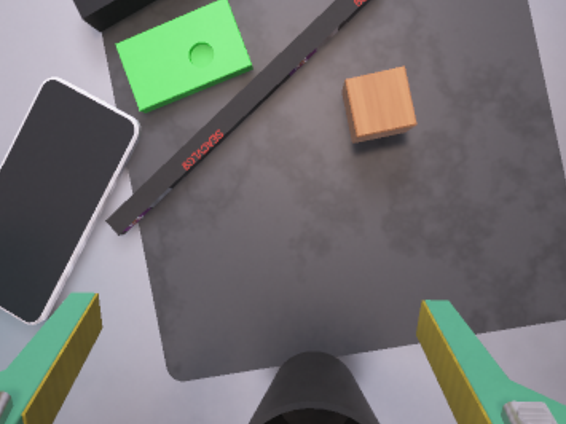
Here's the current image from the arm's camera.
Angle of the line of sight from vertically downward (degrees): 5
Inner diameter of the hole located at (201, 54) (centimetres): 1.6
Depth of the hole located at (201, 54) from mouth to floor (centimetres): 0.5
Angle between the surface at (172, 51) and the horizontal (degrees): 0
